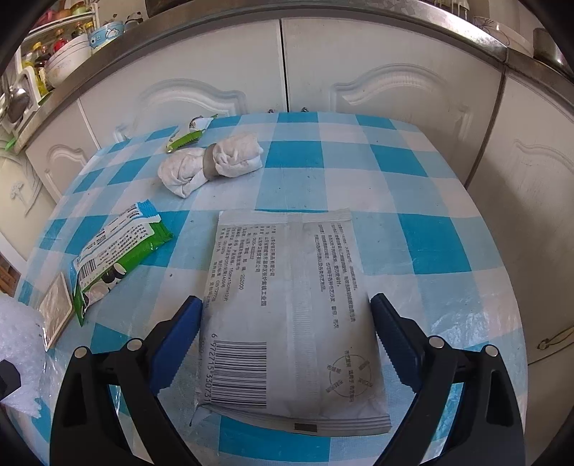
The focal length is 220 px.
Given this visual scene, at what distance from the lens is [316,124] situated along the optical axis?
26.3 centimetres

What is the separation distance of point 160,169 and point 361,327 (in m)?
0.190

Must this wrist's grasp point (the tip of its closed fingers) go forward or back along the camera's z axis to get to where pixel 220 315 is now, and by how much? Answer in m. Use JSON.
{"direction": "back", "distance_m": 0.027}

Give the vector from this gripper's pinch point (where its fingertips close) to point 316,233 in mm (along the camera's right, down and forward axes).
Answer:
(17, -39, 15)

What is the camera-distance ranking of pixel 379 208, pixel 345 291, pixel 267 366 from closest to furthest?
pixel 267 366 → pixel 345 291 → pixel 379 208

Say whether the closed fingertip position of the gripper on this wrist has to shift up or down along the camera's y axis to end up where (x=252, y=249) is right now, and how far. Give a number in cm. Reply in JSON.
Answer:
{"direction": "up", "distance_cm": 2.9}

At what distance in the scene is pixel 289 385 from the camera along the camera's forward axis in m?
0.079

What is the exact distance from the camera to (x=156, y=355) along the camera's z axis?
6.0cm

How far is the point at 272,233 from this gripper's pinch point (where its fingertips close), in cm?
4.4

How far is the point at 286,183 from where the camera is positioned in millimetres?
188

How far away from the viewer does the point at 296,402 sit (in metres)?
0.073

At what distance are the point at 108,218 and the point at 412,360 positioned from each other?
274 mm

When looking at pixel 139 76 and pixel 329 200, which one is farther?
pixel 139 76

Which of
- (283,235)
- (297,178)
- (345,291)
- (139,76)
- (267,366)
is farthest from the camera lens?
(139,76)

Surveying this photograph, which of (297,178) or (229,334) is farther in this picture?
(297,178)

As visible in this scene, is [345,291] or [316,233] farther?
[316,233]

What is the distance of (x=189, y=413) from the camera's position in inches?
3.24

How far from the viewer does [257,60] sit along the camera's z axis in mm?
240

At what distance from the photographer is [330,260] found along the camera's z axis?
0.420 ft

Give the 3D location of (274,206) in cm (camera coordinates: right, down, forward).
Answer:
(-1.1, -2.5, 17.2)

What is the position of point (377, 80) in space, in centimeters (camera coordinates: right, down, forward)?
(13.6, -23.9, 25.4)

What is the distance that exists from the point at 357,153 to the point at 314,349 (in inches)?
7.82

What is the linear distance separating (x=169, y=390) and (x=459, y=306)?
0.188 m

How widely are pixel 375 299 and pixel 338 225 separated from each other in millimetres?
64

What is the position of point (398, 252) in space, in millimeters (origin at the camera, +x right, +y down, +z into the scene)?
(76, 10, 141)

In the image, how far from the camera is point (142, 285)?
0.432ft

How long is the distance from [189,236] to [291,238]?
80mm
